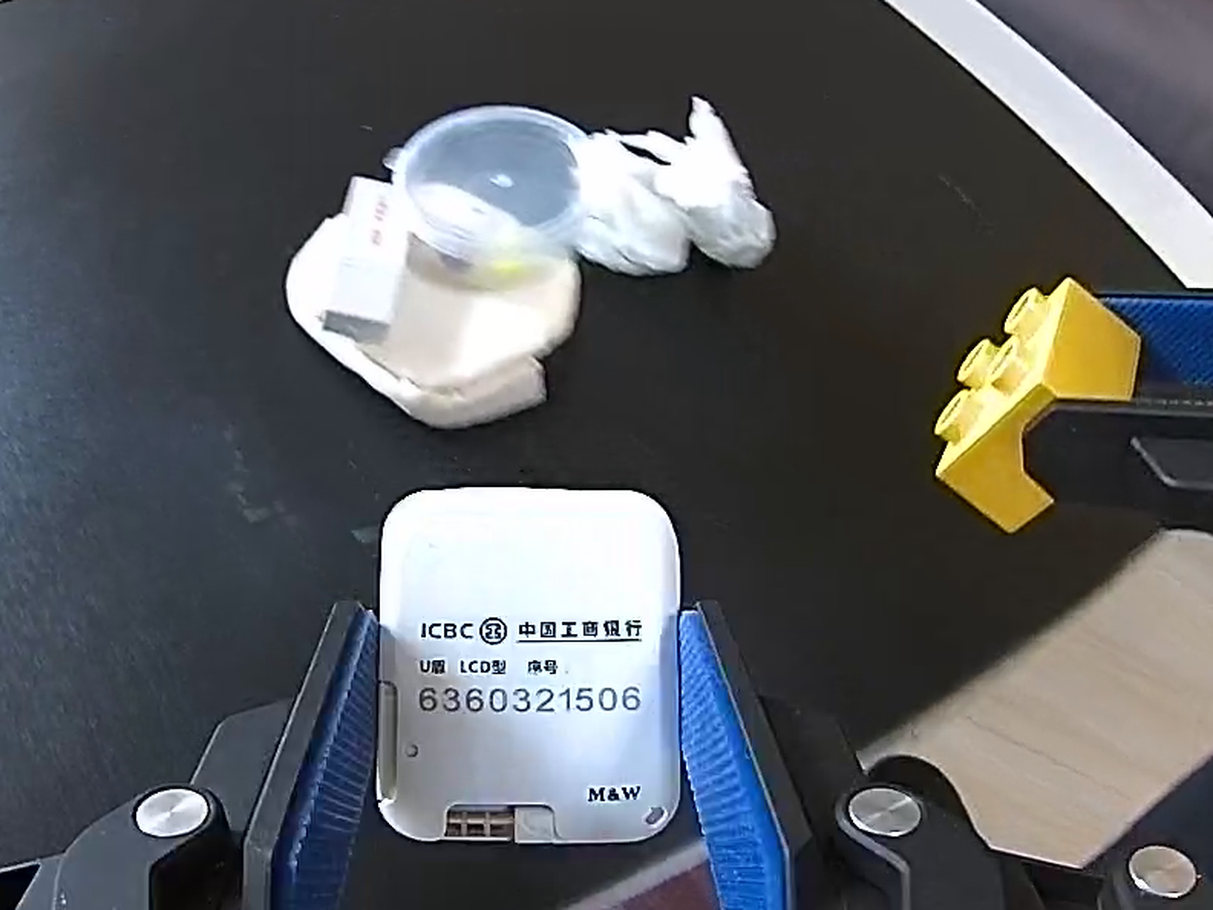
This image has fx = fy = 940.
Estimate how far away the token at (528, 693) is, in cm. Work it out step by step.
Physical size: about 4.7 cm
Edges: (528, 487), (528, 844)
Apparent size = 844 - 487 = 357 px
Depth = focal length * physical size / apparent size = 940 * 4.7 / 357 = 12.4 cm
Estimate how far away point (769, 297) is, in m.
0.304
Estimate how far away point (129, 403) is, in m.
0.250
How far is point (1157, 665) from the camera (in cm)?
72.3
